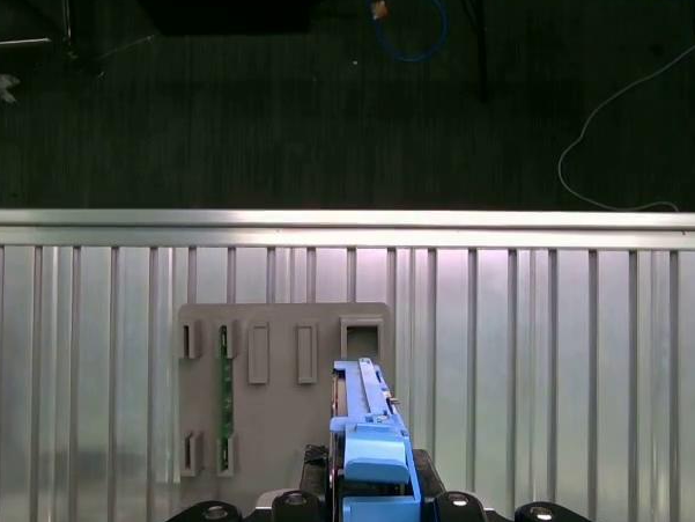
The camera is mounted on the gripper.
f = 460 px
**How far are the grey stand at 275,428 and the surface at 468,259 from each other?
(A) 0.13 metres (B) 0.25 metres (C) 0.06 metres**
B

**From the surface at 7,396, how far is the surface at 264,161?
(A) 0.92 metres (B) 0.53 metres**
A

**Of the surface at 13,125 and the grey stand at 275,428, which one is farther from the camera?
(A) the surface at 13,125 (B) the grey stand at 275,428**
A

